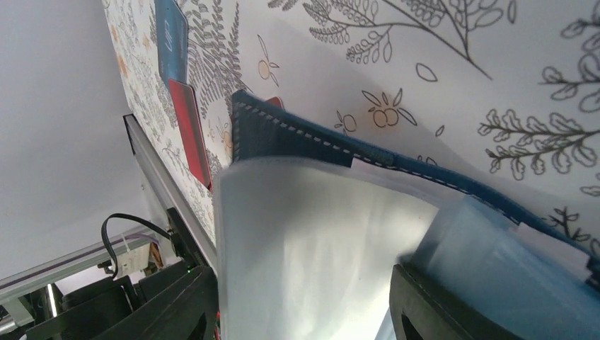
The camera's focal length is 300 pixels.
How far must the end effector travel sideways and vertically to aim directly at the red card at pixel (182,91)? I need it in centimeters. Use signs: + is right and up.
[-9.4, +3.0]
Would moving the gripper 7 centimetres in its pointing direction leave it still before the red card at pixel (182,91)? Write 1 for yes and 0 for no.
1
